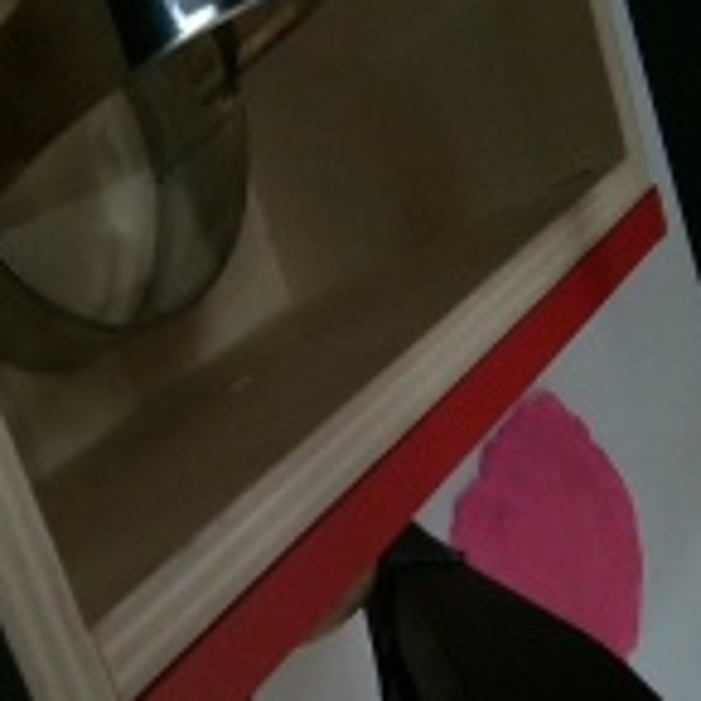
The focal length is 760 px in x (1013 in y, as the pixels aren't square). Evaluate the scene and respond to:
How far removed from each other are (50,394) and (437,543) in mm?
77

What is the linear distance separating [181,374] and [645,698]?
0.356ft

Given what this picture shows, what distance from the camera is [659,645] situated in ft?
0.904

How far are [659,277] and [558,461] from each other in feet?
0.313

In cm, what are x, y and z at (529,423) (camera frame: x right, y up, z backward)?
(5.6, -1.8, -24.2)

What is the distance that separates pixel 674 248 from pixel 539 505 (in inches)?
5.08

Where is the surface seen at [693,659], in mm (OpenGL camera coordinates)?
(132, -89, -290)

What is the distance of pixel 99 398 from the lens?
150 mm

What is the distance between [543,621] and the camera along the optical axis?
0.104 m

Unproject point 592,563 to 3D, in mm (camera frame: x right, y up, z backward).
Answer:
(81, -54, -254)

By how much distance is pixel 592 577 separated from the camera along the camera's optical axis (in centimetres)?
25.2

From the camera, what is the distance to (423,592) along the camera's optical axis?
4.54 inches

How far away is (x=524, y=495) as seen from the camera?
0.235 meters

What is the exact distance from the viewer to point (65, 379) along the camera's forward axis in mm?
146

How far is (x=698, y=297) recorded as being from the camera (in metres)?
0.330

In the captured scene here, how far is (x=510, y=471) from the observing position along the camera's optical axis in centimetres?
23.3
